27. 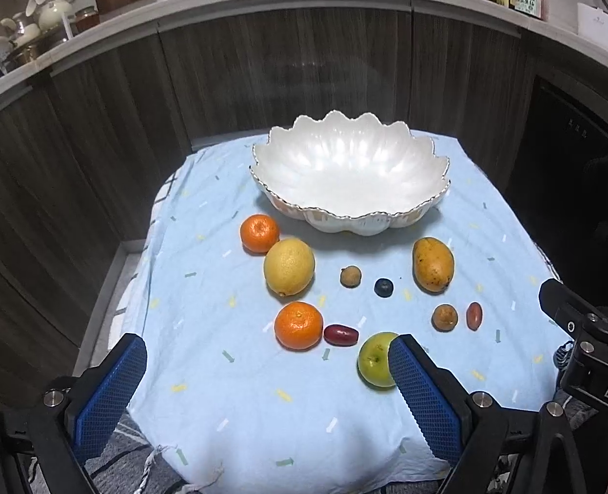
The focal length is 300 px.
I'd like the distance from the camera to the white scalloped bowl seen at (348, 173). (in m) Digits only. 0.479
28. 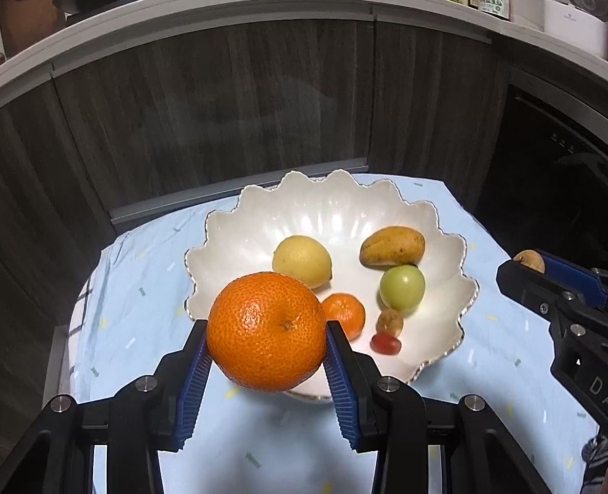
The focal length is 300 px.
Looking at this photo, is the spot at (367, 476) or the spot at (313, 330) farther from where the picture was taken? spot at (367, 476)
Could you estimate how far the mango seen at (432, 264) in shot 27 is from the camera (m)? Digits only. 0.308
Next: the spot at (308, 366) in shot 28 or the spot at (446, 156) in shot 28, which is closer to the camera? spot at (308, 366) in shot 28
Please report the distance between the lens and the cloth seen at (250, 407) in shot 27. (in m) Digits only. 0.238
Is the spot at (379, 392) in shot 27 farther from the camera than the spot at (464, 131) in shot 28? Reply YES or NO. NO
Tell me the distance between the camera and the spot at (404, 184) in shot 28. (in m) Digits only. 0.472
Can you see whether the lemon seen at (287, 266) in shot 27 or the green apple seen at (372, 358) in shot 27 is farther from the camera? lemon
